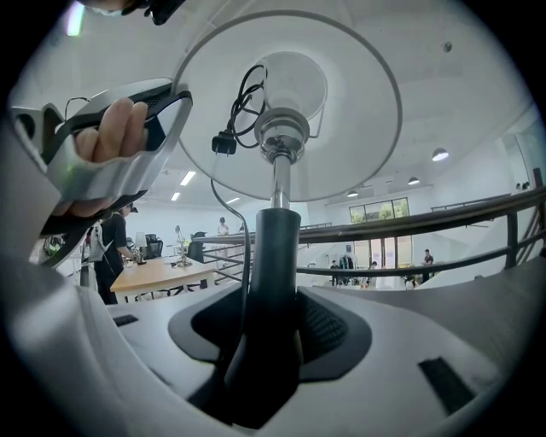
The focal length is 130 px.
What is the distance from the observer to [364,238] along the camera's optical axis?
1.615 ft

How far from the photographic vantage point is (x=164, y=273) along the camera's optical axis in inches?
32.41

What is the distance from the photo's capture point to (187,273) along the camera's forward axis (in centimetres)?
85.3

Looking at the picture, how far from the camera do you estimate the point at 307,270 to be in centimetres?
69.4

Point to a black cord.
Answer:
(224, 144)

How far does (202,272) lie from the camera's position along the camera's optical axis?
0.908 m

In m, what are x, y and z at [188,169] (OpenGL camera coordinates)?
(-1.357, 0.789, -1.778)

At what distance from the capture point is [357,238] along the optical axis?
1.677 feet

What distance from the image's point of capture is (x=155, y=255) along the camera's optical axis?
5.841 ft

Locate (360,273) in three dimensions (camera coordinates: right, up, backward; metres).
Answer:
(0.399, -0.253, -0.503)

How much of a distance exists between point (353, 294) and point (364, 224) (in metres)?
0.288

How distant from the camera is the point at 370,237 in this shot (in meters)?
0.476
